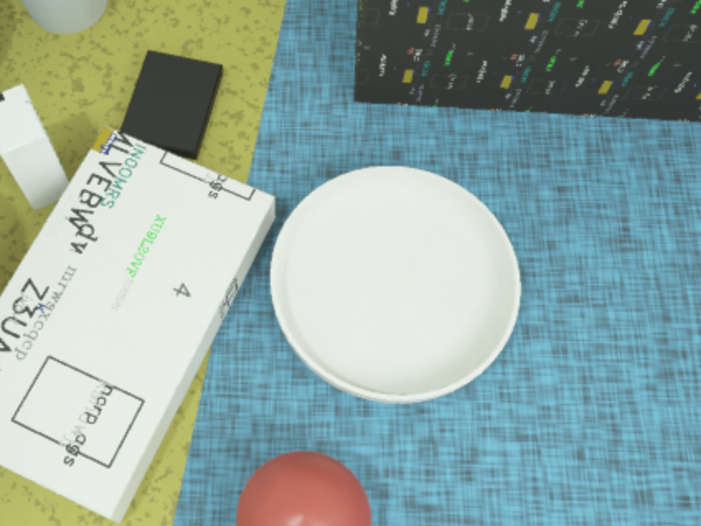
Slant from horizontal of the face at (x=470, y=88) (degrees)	90
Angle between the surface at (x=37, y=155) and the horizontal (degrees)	90
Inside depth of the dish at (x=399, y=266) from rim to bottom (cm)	1.8
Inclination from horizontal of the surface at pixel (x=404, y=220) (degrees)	0
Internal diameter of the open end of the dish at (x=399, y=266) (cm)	11.7
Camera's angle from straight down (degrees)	22
